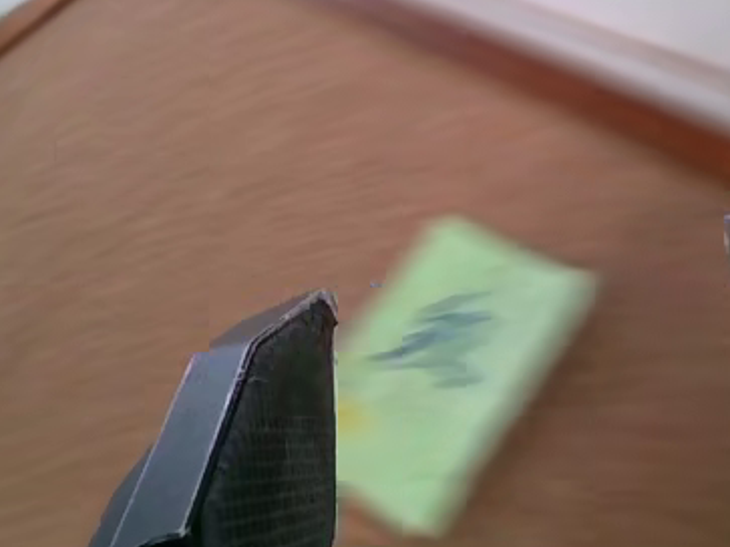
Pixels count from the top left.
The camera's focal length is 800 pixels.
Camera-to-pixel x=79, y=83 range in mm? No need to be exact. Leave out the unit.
307
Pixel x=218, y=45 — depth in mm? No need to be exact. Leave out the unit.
300
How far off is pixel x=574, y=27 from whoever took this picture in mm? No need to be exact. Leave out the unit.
271
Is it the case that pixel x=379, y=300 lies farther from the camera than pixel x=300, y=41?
Nope
